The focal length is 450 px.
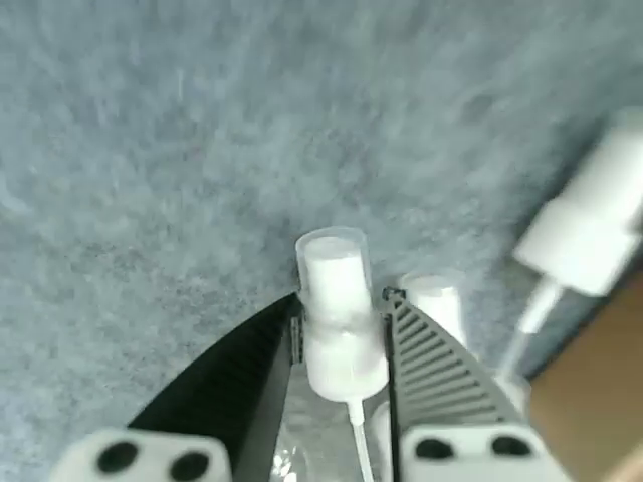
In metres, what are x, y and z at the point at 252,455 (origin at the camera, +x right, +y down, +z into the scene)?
(-0.013, 0.040, 0.085)

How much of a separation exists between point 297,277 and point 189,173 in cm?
4.3

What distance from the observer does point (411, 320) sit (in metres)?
0.115

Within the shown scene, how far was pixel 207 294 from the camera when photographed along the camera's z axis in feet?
0.453

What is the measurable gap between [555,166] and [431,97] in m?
0.037

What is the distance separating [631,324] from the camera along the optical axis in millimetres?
120

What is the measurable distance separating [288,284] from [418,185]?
0.156 feet

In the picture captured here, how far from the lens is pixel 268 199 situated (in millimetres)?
125

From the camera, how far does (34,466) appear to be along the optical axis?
171 millimetres

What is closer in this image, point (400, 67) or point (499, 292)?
point (400, 67)

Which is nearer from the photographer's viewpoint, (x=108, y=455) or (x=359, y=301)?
(x=108, y=455)

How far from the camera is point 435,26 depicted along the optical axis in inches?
4.12

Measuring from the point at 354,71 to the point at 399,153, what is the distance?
23mm

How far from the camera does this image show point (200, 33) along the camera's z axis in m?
0.108

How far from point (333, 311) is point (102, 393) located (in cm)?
9.3

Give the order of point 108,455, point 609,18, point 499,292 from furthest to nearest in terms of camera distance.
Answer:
point 499,292, point 609,18, point 108,455

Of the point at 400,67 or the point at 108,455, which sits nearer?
the point at 108,455

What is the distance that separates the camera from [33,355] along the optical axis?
151 millimetres

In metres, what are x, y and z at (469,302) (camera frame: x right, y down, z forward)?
(0.044, 0.019, 0.135)

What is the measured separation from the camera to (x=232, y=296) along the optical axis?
13.8 centimetres

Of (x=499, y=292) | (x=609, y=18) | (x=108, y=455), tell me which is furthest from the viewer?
(x=499, y=292)

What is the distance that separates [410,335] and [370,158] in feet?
0.152

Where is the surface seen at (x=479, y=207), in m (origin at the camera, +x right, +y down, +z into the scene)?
(0.043, -0.009, 0.122)
